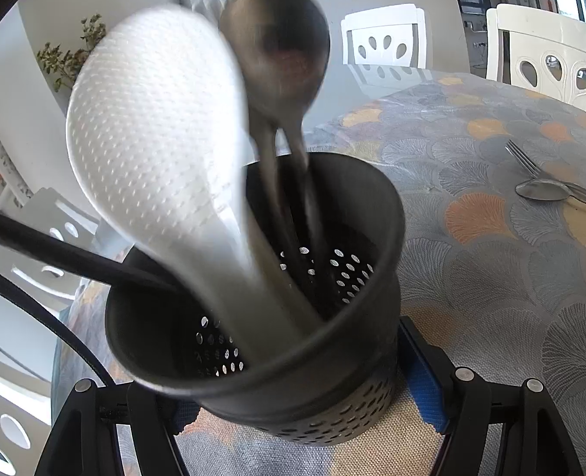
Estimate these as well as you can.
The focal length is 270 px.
Operator: Find the black perforated utensil holder. Give the pixel, then the depth in cm.
Robot: (317,383), 4 centimeters
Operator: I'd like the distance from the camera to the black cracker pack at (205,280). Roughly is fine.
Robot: No black cracker pack in this image
Operator: Give the pixel coordinates of a patterned tablecloth.
Robot: (527,285)
Operator: When you look at this picture and think about how far things are from the camera, which would you say is nearer, point (370,145) or point (212,255)?
Robot: Point (212,255)
